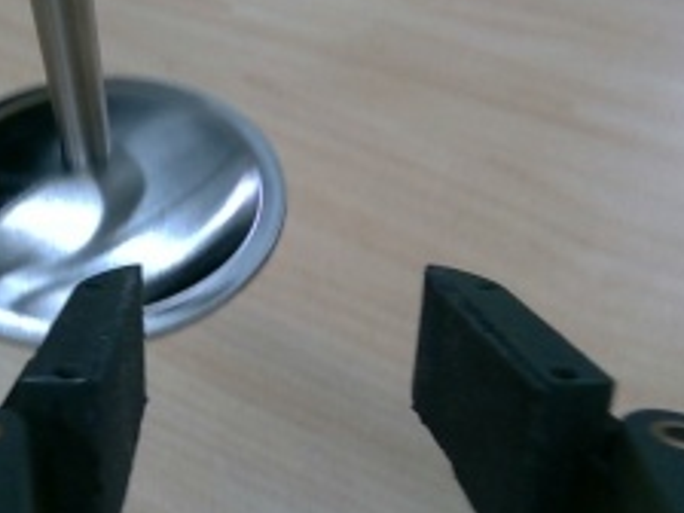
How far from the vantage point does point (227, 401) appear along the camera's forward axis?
19.7cm

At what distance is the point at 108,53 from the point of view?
1.008 ft

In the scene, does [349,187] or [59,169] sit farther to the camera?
[349,187]

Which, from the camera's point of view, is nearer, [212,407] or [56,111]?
[212,407]

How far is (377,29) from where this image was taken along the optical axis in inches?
13.83

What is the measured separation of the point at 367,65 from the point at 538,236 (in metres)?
0.121

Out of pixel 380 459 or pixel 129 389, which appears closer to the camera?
pixel 129 389

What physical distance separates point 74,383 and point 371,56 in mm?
290

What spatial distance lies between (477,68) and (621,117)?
0.220ft

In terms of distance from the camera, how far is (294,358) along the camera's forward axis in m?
0.211

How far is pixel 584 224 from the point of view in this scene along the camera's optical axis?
0.274 metres

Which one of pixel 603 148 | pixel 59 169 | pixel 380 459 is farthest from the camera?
pixel 603 148

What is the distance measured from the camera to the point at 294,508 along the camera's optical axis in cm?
17.9

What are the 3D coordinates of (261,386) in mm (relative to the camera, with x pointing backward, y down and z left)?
(-202, 40, 25)

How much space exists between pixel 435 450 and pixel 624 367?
7.4 cm

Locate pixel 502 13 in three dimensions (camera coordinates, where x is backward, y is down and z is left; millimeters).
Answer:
(-378, -130, -83)

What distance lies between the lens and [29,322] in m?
0.199

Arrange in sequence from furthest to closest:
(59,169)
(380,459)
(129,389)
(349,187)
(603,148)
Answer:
1. (603,148)
2. (349,187)
3. (59,169)
4. (380,459)
5. (129,389)

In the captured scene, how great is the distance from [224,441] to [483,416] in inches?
4.67

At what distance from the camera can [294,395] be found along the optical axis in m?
0.202

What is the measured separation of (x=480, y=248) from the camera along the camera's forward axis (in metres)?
0.256

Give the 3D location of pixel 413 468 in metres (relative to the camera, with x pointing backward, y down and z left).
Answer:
(-0.194, 0.061, -0.020)

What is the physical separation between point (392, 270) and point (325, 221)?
0.032 m
